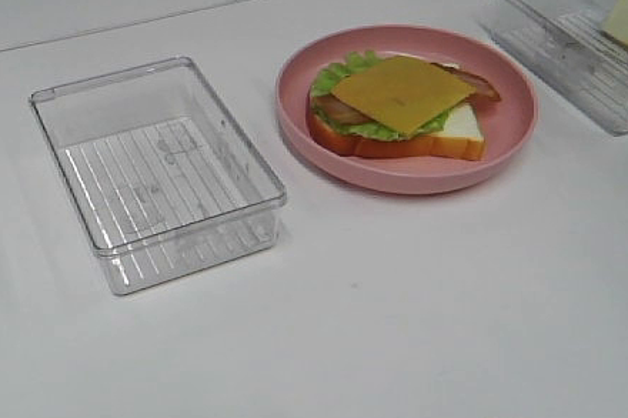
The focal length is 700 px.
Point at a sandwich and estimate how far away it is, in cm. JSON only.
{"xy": [377, 107], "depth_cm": 55.4}
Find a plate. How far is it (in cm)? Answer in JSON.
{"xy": [507, 121], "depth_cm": 57.2}
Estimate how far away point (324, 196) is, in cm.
53.7
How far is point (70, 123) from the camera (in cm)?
56.5
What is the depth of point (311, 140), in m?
0.540
